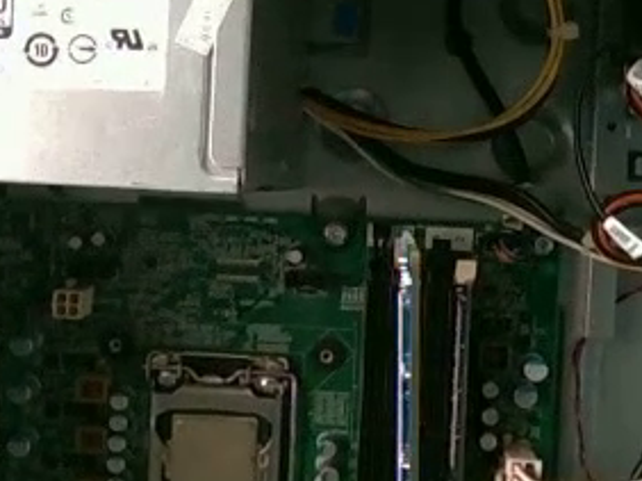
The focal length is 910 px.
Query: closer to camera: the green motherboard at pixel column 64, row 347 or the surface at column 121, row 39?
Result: surface at column 121, row 39
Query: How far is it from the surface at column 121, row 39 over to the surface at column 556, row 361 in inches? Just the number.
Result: 8.1
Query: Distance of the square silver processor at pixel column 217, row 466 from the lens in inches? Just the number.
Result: 12.6
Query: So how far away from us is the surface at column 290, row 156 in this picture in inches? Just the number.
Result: 10.6
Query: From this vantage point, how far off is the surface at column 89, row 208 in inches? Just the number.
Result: 12.8
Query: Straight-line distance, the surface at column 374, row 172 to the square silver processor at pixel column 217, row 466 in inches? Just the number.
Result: 4.6
